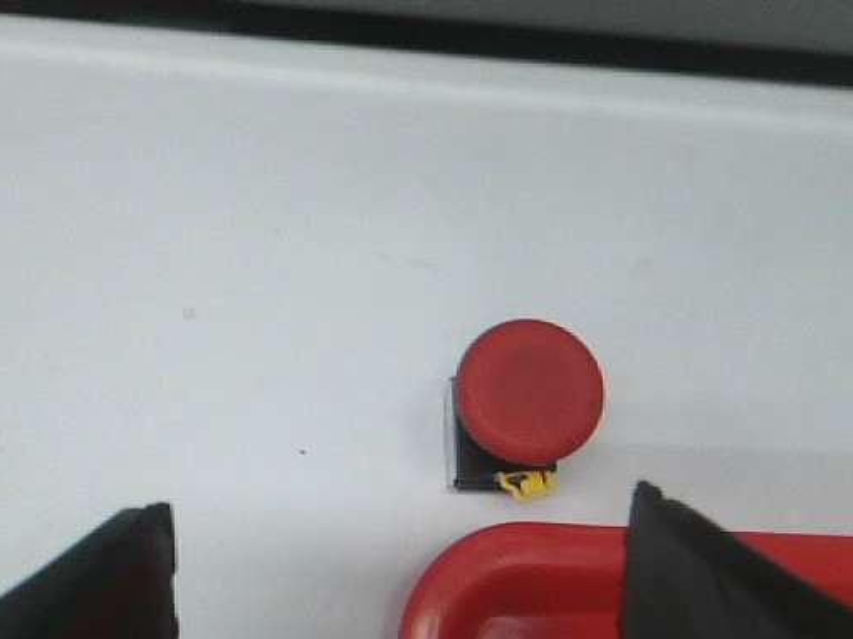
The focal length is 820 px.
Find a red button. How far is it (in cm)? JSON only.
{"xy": [529, 381], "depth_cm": 21.3}
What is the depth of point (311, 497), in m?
0.272
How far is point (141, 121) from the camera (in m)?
0.307
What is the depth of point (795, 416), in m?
0.292
